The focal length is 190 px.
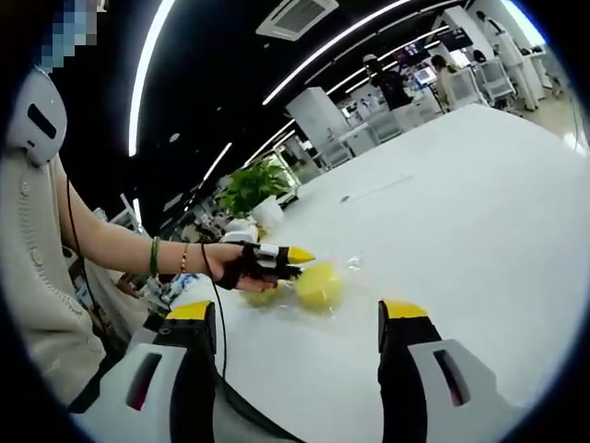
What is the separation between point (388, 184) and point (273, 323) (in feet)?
1.51

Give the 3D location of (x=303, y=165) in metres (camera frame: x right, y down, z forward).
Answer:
(0.211, -1.517, 5.455)

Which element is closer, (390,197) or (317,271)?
(317,271)

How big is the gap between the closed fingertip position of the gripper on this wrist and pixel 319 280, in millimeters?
168

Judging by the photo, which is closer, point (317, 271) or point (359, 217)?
point (317, 271)

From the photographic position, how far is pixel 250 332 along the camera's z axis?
33.3cm

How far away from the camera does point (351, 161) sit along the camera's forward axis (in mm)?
1118

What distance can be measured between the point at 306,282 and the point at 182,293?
1093 mm

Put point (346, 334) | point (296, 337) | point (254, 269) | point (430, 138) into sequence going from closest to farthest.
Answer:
1. point (346, 334)
2. point (296, 337)
3. point (254, 269)
4. point (430, 138)

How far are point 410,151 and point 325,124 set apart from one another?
523.6cm

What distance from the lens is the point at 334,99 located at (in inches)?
216.41

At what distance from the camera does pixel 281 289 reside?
41.2cm

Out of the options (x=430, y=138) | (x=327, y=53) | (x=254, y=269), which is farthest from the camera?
(x=327, y=53)

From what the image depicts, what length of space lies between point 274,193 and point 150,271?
0.67 meters

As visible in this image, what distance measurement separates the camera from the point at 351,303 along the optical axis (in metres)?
0.26

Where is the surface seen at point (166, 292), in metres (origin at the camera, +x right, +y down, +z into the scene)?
(-0.897, 0.508, 1.054)

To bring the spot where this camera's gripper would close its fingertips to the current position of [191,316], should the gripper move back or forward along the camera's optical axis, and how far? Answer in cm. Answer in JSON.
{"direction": "back", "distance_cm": 4.4}

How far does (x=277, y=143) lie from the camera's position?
5476mm

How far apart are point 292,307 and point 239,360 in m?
0.15

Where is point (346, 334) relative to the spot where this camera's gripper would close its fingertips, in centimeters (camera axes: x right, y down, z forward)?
(5.3, 9.4, 8.5)

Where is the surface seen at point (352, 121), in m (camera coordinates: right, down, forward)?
(1.717, -2.966, 5.253)

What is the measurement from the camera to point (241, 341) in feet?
1.05

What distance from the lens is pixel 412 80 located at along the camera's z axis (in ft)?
7.00

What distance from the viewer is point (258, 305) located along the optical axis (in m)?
0.41

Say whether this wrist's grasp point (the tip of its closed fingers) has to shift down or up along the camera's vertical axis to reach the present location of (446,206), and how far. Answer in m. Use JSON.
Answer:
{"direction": "up", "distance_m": 0.077}

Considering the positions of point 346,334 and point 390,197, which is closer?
point 346,334

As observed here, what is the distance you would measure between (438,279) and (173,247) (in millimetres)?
419
